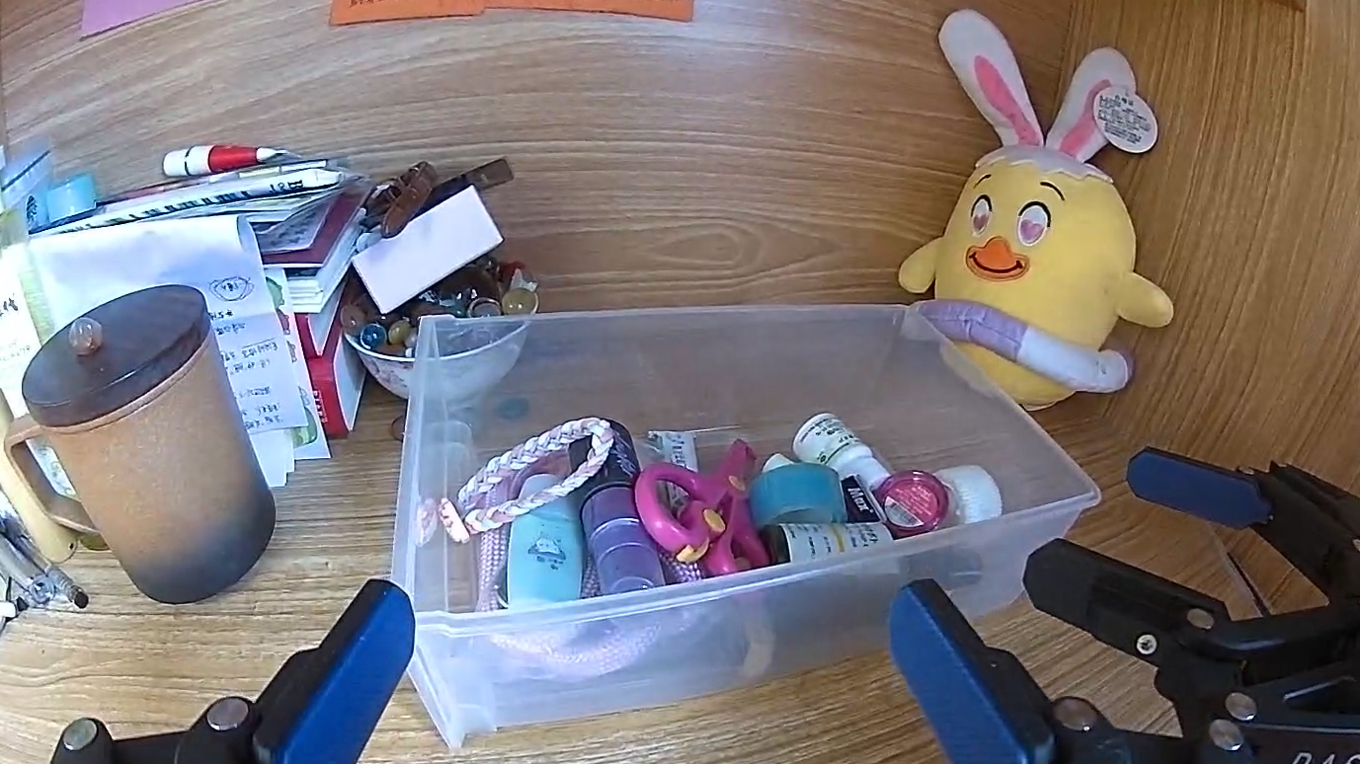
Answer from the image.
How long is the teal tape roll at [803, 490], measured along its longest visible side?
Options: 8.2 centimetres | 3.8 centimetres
3.8 centimetres
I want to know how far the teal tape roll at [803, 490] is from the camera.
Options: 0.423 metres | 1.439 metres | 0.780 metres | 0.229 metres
0.229 metres
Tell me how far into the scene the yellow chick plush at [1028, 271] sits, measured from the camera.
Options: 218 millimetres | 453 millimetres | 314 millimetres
314 millimetres
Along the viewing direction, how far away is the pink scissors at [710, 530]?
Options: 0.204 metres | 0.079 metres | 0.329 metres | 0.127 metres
0.204 metres
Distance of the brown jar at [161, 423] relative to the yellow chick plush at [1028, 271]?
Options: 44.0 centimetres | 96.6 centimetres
44.0 centimetres
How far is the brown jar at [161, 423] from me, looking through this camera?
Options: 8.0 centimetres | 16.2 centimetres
16.2 centimetres
